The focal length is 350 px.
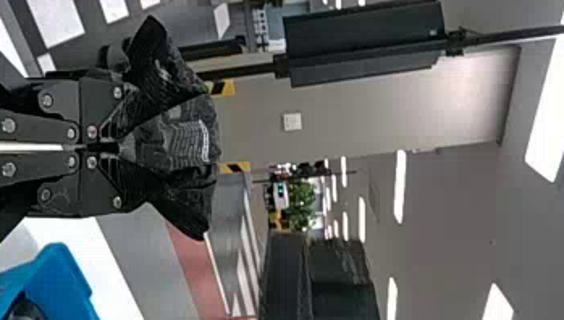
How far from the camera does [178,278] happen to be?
10.298ft

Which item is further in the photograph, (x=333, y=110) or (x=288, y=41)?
(x=333, y=110)

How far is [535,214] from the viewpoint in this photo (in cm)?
233.1

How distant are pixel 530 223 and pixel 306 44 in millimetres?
1996

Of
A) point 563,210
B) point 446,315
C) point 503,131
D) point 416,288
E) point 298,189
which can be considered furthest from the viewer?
point 298,189

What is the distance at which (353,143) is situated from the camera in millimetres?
2615

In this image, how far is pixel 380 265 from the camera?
6210 millimetres

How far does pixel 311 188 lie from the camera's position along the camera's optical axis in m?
8.275

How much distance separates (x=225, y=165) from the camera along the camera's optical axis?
266.7cm

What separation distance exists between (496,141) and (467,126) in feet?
0.962

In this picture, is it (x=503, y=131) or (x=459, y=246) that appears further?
(x=459, y=246)

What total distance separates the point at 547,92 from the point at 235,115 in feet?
6.379

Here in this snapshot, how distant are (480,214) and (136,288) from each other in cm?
274.2

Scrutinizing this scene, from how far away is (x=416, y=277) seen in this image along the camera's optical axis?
4.651m

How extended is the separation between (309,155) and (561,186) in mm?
1545

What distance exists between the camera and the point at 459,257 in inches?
134.96

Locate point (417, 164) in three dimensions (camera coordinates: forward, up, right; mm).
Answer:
(4153, -44, 1585)

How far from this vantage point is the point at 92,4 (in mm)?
2109

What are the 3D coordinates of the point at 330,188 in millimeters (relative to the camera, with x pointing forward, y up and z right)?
(8248, -654, 1119)

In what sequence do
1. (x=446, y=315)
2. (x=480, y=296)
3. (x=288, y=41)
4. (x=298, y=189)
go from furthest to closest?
(x=298, y=189) → (x=446, y=315) → (x=480, y=296) → (x=288, y=41)

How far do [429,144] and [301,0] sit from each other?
11.023 meters

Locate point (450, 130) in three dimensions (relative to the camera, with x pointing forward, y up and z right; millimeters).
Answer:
(2591, 221, 1229)

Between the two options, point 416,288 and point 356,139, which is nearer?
point 356,139
